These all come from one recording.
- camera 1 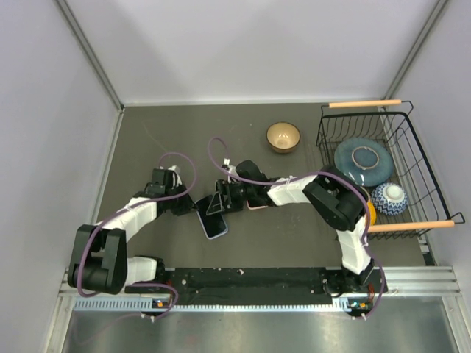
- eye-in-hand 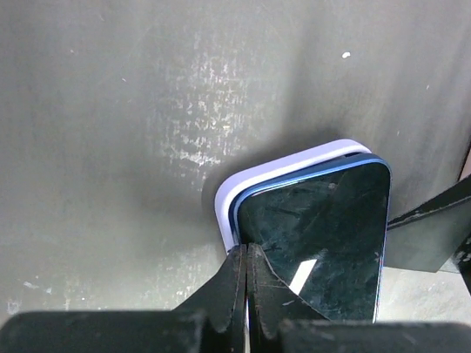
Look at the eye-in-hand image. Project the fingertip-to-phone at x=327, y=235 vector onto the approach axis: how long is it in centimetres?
roughly 0.9 centimeters
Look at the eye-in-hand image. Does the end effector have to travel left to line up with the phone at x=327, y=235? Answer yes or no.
no
